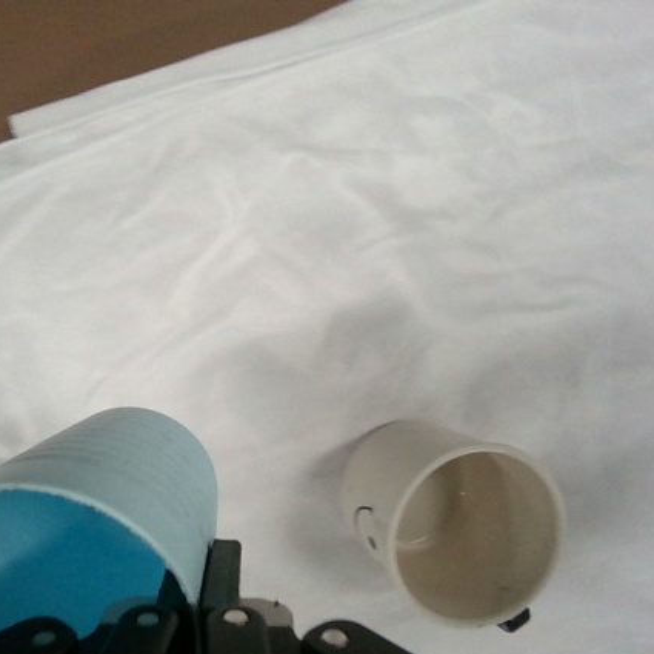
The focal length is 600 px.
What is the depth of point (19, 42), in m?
0.313
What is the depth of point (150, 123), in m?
0.322
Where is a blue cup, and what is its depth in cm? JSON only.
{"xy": [54, 540], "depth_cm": 20.0}
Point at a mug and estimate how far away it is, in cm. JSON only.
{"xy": [462, 517], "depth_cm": 36.6}
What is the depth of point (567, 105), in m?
0.351
